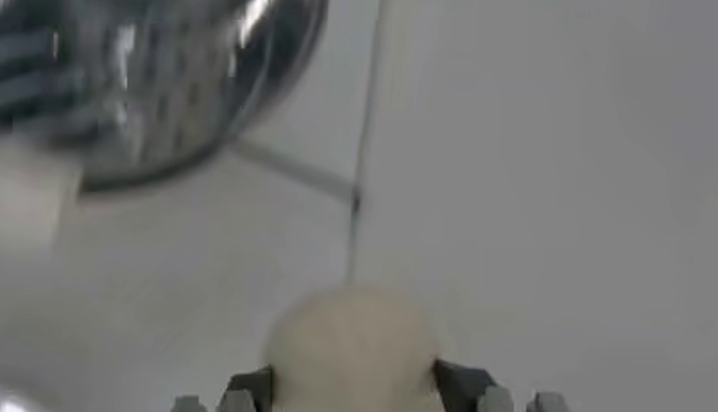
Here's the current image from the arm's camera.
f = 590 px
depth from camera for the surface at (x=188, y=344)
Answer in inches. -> 19.1 inches.
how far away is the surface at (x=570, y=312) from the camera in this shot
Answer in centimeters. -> 40.6 centimeters.
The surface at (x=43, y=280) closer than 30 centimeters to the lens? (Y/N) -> N.
